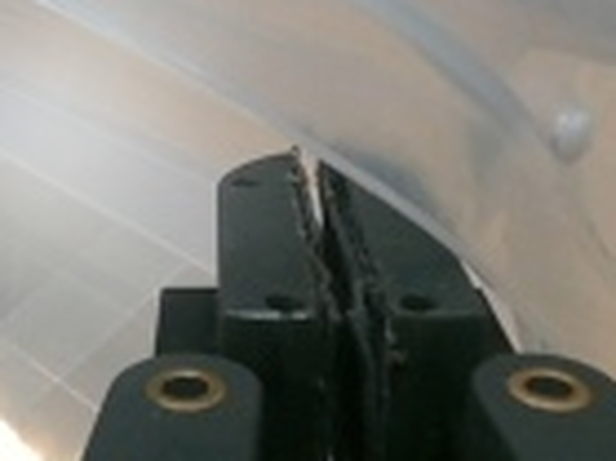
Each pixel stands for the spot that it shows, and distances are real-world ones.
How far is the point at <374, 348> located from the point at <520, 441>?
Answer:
18 mm.
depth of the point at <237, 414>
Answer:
71 mm.
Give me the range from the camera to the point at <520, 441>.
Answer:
70 mm.
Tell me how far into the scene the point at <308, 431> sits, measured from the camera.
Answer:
84 mm.
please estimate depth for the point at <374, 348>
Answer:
84 mm.
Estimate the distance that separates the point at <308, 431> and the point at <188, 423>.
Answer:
17 mm.
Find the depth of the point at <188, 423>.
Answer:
70 mm.
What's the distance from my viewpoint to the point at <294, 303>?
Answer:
84 mm.
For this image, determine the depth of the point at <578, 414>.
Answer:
73 mm.
